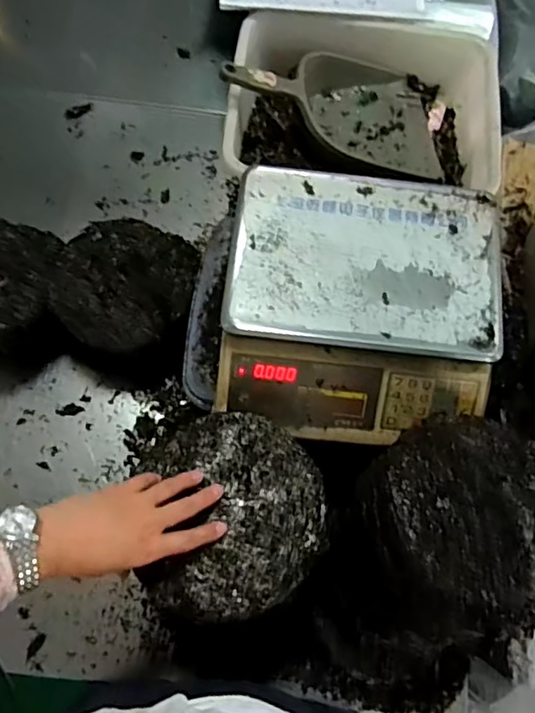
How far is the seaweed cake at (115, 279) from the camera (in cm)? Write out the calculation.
Edge pixels: (49, 287), (193, 287)
Real size ≈ 22.0 cm
Size in pixels = 193 − 49 = 144 px
Focal length ≈ 550 px
Distance = focal length × real size ÷ size in pixels = 550 × 22.0 ÷ 144 = 84.0 cm
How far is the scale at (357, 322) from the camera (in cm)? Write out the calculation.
Edge pixels: (220, 311), (502, 311)
Real size ≈ 35.3 cm
Size in pixels = 502 − 220 = 282 px
Distance = focal length × real size ÷ size in pixels = 550 × 35.3 ÷ 282 = 68.8 cm
